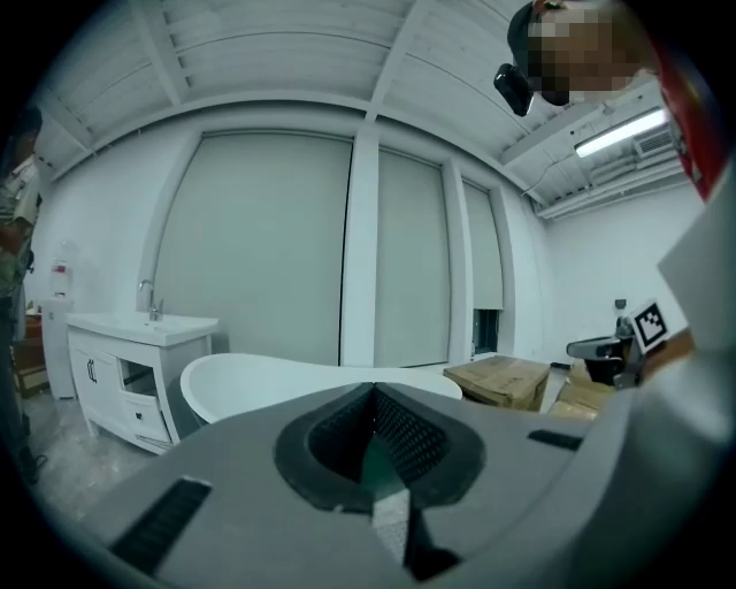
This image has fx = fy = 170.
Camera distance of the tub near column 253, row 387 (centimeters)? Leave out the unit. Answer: 71.2
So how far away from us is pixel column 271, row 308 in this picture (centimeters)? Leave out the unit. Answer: 111.2
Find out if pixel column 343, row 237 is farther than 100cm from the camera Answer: yes
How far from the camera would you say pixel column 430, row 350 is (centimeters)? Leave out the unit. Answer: 144.5
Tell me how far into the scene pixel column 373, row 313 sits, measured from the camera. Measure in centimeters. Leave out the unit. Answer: 118.4
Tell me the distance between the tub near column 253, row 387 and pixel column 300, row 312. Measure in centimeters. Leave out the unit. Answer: 57.6
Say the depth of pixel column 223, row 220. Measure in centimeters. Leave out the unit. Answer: 103.1
